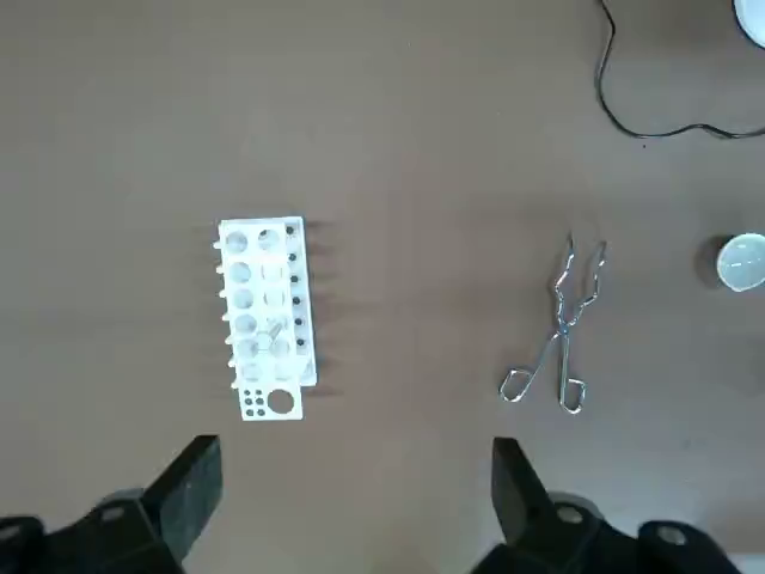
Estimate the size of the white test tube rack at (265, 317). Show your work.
True size ≈ 22.5 cm
Edges: (258, 219), (275, 419)
Apparent size = √((275 − 258)² + (419 − 219)²) = 201 px
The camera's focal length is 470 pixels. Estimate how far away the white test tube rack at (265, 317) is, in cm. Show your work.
Depth = focal length × true size / apparent size = 470 × 22.5 / 201 = 52.6 cm
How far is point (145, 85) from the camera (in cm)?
53.8
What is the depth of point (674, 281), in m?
0.57
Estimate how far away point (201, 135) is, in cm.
54.9
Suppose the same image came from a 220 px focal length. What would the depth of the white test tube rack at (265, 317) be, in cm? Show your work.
Depth = focal length × true size / apparent size = 220 × 22.5 / 201 = 24.6 cm
